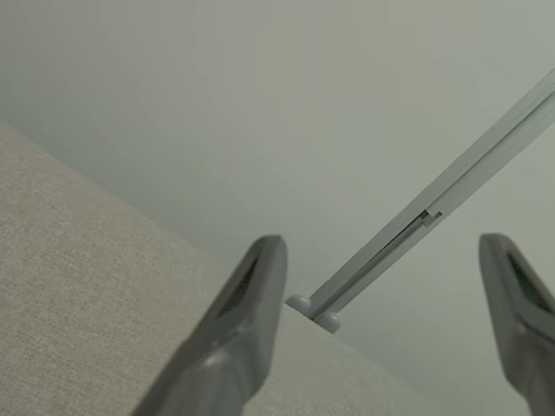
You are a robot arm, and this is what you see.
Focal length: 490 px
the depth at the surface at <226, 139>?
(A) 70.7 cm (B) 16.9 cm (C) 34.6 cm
A
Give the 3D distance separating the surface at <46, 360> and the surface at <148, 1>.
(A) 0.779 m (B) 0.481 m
B
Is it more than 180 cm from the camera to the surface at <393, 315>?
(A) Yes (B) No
B
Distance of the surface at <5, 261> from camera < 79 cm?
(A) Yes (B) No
A
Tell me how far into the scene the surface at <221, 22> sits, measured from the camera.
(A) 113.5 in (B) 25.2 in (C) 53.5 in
B
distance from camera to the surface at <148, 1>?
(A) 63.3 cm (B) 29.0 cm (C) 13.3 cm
A
